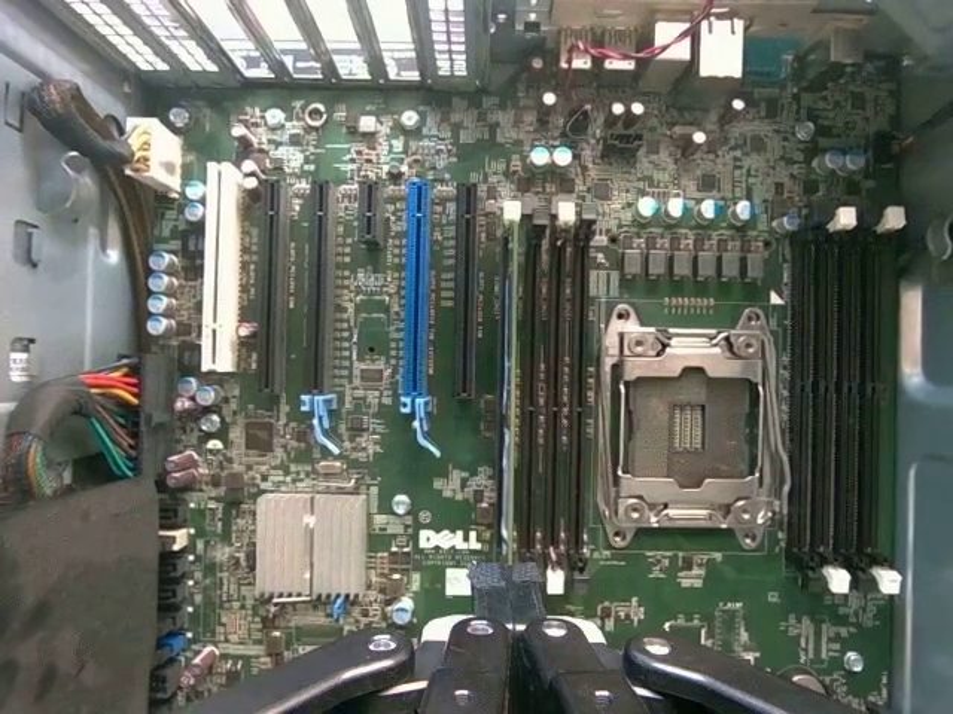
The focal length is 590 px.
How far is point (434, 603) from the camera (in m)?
0.250
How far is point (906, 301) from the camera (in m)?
0.251
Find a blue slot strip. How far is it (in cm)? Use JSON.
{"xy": [414, 400], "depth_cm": 24.1}
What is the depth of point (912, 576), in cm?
24.2
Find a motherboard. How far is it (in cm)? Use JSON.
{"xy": [544, 323], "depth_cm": 24.9}
